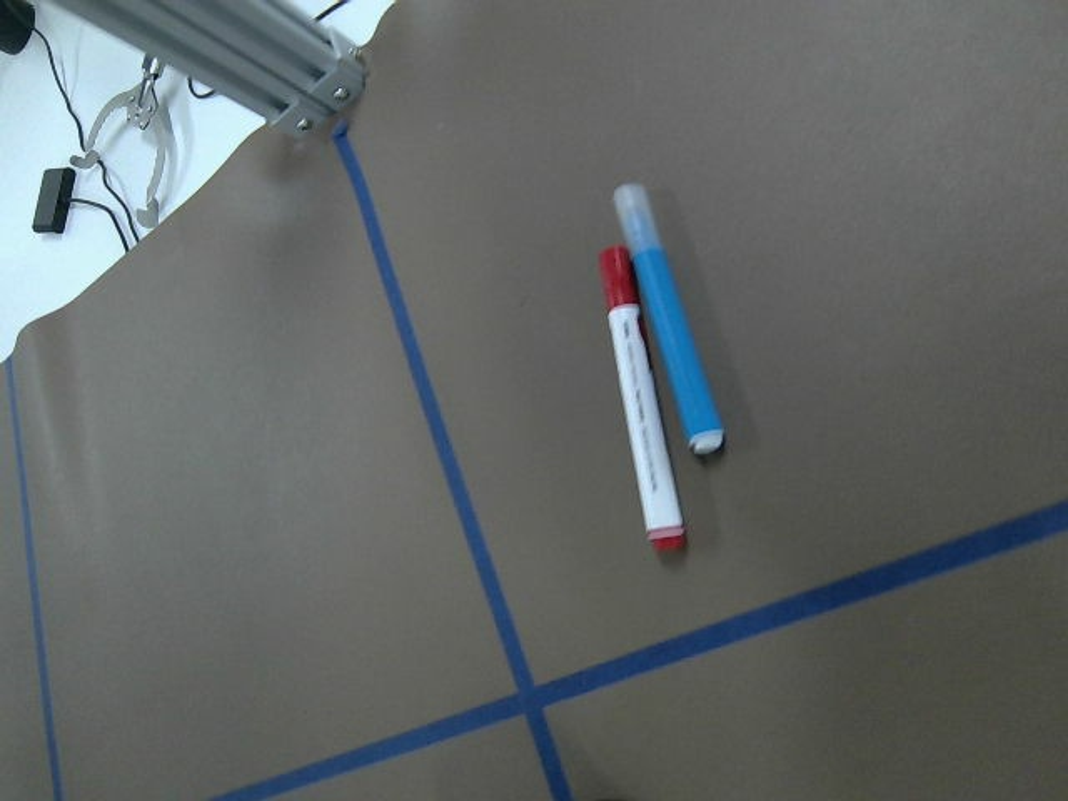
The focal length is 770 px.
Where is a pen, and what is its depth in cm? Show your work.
Pixel: (658, 496)
Edges: (609, 249), (669, 549)
Apparent size = sqrt((669 - 609)^2 + (549 - 249)^2) = 306 px
Actual size ≈ 14.2 cm
Depth = focal length * actual size / apparent size = 770 * 14.2 / 306 = 35.7 cm
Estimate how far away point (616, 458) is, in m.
0.363
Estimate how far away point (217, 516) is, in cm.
49.7
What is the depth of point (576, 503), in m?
0.370
